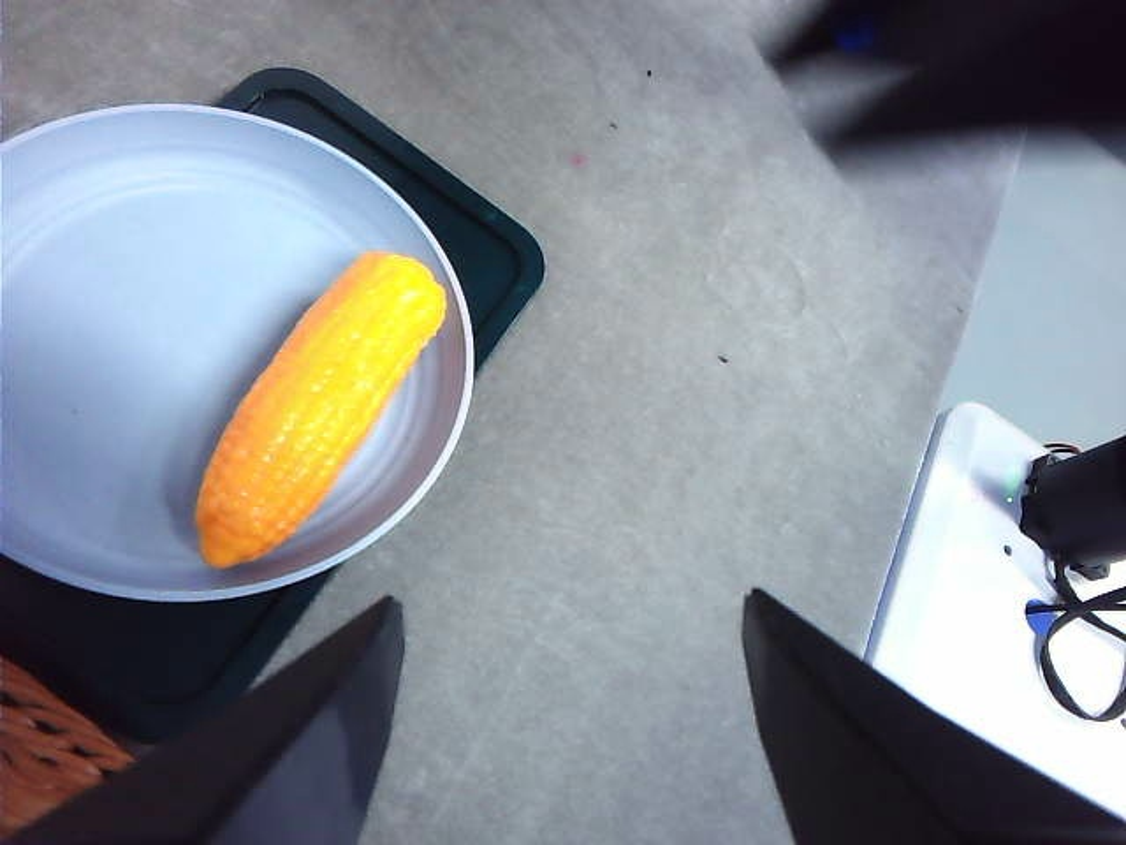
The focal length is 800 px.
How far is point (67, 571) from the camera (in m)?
0.260
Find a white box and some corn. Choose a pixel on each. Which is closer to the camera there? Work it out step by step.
White box: pixel (986, 601), depth: about 42.8 cm
Corn: pixel (319, 404), depth: about 28.9 cm
Comparison: 28.9 < 42.8
Closer to the camera: corn
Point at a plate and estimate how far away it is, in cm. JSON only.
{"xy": [104, 229], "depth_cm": 32.5}
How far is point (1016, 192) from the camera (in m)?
0.584
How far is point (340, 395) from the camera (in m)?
0.293
